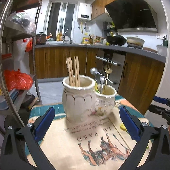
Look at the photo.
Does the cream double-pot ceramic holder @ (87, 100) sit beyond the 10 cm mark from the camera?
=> Yes
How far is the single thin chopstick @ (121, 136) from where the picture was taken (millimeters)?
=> 188 mm
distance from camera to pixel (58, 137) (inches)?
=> 6.8 in
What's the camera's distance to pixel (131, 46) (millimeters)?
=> 754 mm
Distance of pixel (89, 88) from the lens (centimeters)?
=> 17.6 cm
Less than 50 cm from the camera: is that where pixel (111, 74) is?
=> No
